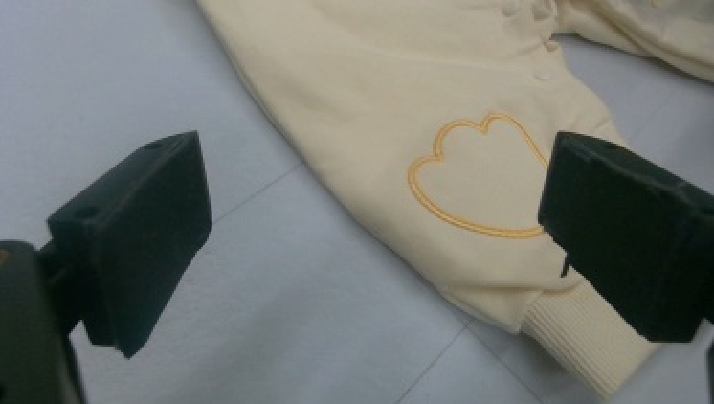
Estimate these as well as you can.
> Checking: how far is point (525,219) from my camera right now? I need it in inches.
roughly 6in
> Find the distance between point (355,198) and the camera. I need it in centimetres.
roughly 16cm
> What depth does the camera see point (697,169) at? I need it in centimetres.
roughly 20cm
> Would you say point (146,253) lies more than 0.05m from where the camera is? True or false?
true
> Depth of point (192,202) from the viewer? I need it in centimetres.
roughly 9cm
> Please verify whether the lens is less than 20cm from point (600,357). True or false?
true
